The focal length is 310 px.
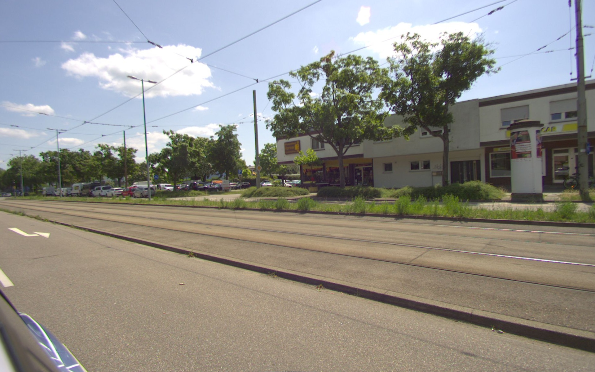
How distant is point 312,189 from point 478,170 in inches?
593

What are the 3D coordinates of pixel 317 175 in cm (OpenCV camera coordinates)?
(317, -115, 3991)

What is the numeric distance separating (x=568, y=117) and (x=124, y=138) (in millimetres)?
58400

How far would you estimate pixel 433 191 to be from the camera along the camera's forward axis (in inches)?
759

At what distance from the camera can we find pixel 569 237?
6335mm

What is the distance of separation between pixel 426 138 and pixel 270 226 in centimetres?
2136

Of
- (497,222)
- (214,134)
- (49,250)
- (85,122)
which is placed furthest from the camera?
(214,134)

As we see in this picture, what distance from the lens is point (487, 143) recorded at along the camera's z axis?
939 inches

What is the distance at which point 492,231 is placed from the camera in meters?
7.42

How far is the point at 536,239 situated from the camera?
20.9ft

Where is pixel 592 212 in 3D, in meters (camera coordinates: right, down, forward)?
(7.61, 0.68, 7.87)

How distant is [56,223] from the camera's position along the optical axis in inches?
573

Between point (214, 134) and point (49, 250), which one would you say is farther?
point (214, 134)

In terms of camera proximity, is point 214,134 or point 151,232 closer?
point 151,232

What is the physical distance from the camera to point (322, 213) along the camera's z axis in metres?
12.6

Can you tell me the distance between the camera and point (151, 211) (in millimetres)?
18166

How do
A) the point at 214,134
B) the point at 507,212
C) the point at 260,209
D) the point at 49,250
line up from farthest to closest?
1. the point at 214,134
2. the point at 260,209
3. the point at 507,212
4. the point at 49,250

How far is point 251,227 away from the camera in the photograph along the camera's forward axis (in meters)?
9.96

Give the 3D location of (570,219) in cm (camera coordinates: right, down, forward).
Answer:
(702, 83, 782)

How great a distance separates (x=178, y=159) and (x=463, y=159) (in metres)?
33.9

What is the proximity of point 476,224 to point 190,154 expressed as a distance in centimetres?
3843

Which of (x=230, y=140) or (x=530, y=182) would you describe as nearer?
(x=530, y=182)

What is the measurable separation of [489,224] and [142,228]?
425 inches
